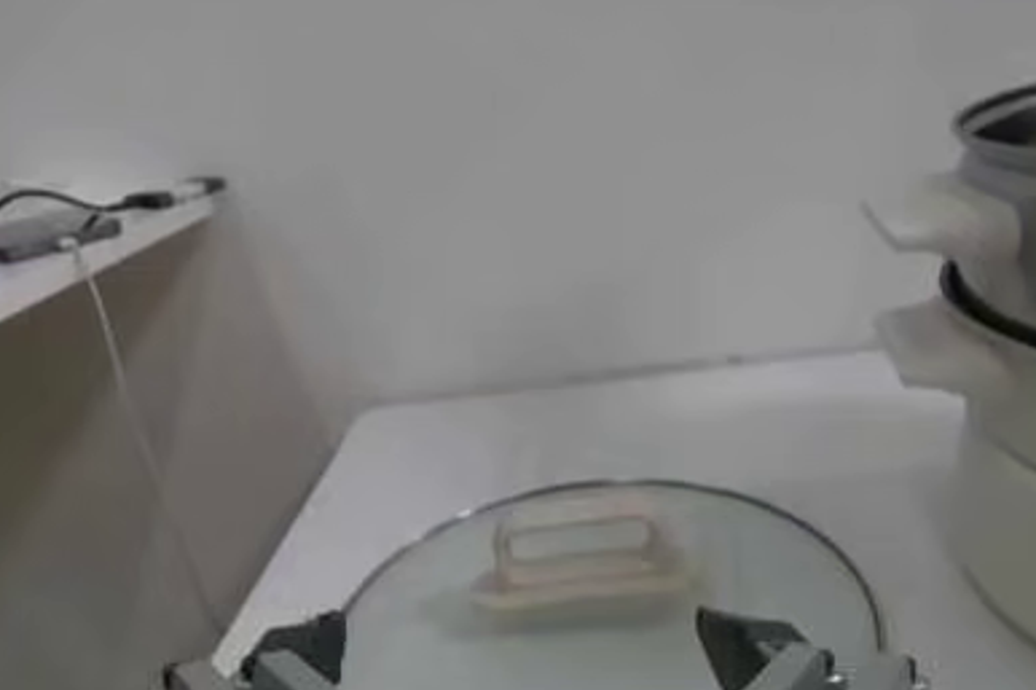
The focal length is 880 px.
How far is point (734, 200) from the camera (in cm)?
69.4
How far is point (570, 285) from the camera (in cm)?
74.1
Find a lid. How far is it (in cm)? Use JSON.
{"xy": [527, 610], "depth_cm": 47.7}
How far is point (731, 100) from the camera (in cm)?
66.7
